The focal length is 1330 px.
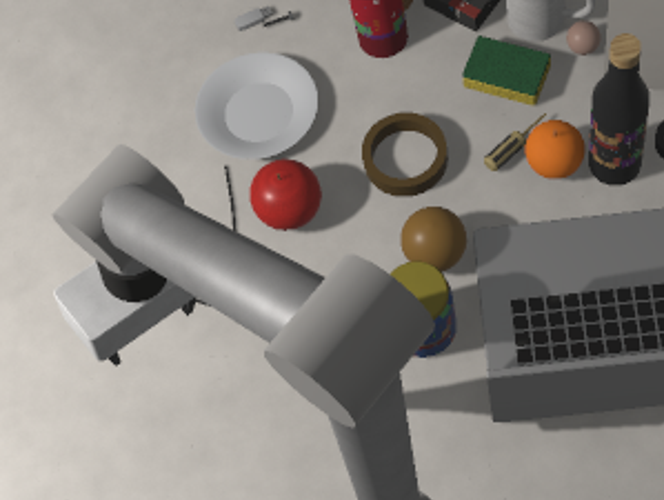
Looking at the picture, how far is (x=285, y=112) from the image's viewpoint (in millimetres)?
1577

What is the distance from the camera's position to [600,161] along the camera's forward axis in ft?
4.731

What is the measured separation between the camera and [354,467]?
897mm

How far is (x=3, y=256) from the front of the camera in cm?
155.3

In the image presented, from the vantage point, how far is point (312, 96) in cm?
156.5

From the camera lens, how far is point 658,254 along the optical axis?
142.1cm

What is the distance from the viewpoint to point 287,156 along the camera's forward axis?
1556 mm

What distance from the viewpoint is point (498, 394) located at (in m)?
1.247

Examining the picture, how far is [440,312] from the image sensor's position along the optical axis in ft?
4.399
